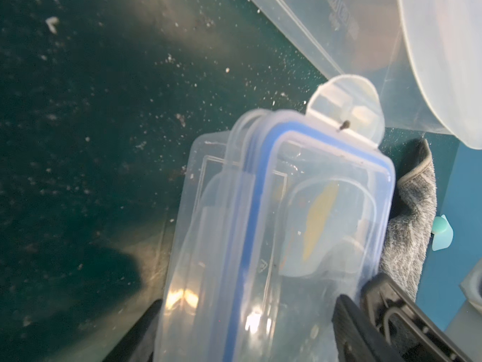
The lateral shift required before the jaws line up with the grey striped cloth located at x=411, y=223 is 18.0 cm to the right.
Looking down the gripper's axis, the fingertips are behind the grey striped cloth located at x=411, y=223 by 14.8 cm.
